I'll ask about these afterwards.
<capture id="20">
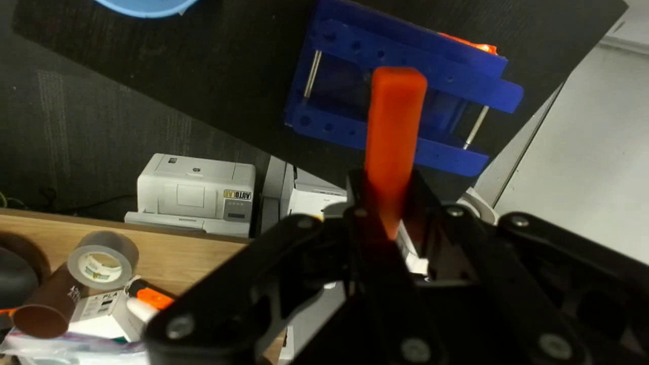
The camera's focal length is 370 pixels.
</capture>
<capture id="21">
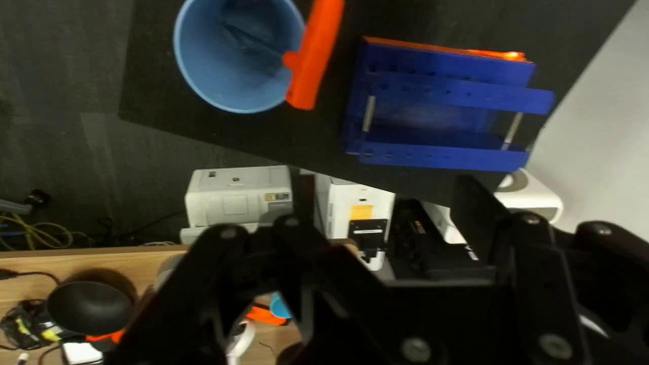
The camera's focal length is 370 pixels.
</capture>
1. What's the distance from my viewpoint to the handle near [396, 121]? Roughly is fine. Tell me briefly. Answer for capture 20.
Maybe 14cm.
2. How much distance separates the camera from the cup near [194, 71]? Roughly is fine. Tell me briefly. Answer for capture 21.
Roughly 28cm.
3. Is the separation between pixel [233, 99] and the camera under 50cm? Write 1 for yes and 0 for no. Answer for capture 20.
1
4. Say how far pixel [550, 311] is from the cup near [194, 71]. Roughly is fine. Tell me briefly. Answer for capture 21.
Roughly 27cm.
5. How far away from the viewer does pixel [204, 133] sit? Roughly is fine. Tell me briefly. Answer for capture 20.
Looks like 137cm.
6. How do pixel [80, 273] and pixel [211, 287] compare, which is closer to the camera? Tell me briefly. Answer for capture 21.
Pixel [211, 287] is closer to the camera.
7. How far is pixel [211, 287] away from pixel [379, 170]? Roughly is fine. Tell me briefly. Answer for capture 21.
approx 41cm
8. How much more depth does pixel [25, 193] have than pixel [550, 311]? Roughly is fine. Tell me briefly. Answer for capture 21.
Estimated 134cm.
